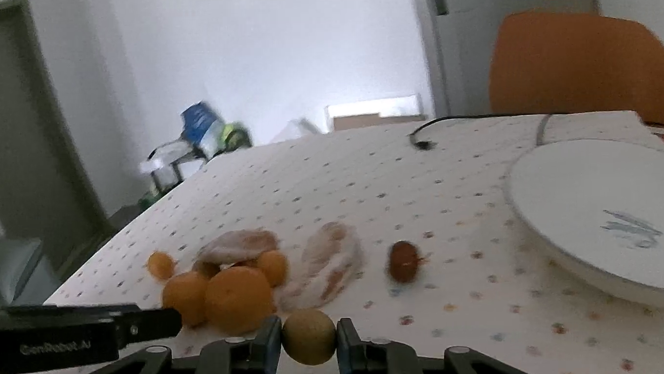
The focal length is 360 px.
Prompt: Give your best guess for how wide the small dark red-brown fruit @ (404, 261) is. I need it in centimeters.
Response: 1.9 centimeters

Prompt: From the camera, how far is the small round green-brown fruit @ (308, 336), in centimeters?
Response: 12.2 centimeters

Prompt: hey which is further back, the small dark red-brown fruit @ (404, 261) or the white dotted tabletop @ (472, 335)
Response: The small dark red-brown fruit

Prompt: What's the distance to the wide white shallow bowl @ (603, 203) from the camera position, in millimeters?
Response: 218 millimeters

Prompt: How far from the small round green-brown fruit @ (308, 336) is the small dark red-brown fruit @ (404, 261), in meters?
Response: 0.111 meters

